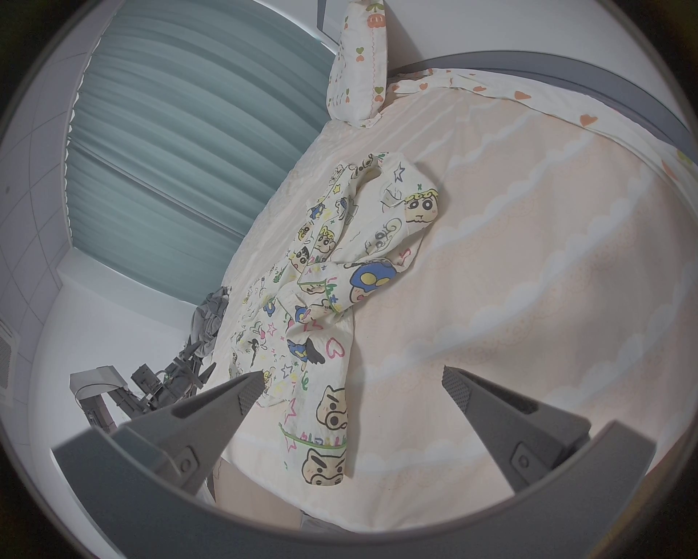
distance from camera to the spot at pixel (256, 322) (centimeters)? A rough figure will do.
Roughly 33 cm.

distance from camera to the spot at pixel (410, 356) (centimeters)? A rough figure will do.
Roughly 14 cm.

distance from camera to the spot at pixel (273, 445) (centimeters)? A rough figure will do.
Roughly 21 cm.

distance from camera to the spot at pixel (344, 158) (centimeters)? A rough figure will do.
Roughly 43 cm.

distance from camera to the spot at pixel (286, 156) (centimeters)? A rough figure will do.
Roughly 127 cm.

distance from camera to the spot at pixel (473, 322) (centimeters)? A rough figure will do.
Roughly 12 cm.

